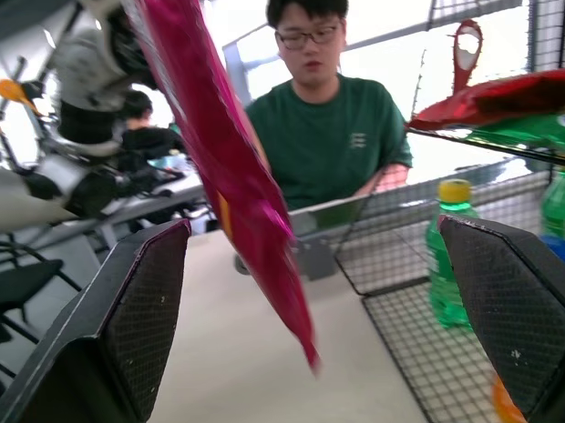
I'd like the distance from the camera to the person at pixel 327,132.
~898 mm
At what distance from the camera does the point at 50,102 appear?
~335 mm
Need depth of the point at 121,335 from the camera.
~62 mm
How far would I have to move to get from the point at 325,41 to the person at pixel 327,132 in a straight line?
~208 mm
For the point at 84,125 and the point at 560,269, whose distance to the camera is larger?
The point at 84,125
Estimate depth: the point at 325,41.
~814 mm
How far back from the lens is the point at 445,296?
~383 mm
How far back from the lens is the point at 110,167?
~381 mm
